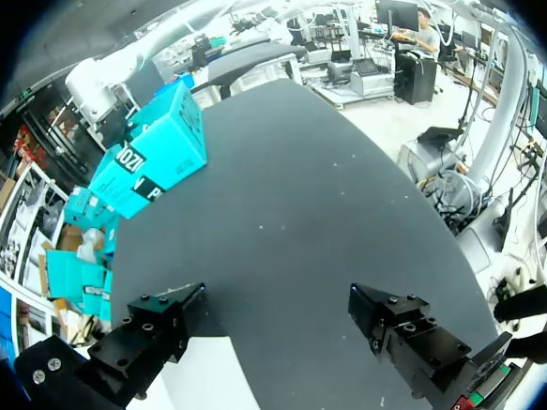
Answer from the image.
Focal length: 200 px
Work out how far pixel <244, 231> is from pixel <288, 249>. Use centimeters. Approximately 8.1 centimeters
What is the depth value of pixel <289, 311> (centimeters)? Approximately 22.5 centimeters
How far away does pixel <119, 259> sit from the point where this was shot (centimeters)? Approximately 37.1 centimeters
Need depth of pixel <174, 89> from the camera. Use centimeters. Approximately 57.1 centimeters
